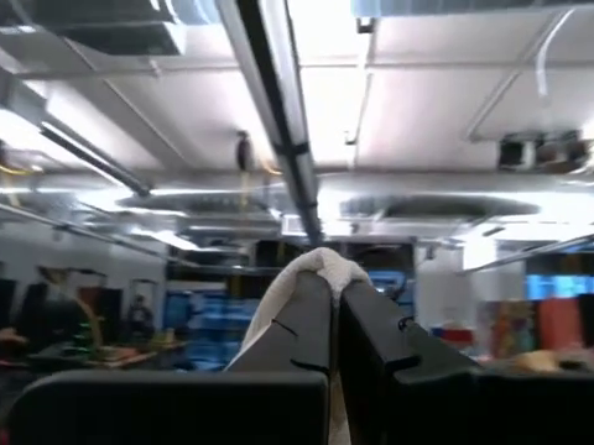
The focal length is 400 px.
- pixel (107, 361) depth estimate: 162.4 inches
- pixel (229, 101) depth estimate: 132.4 inches
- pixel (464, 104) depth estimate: 126.0 inches
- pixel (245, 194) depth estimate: 178.4 inches
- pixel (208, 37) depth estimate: 104.4 inches
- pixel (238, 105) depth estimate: 134.7 inches
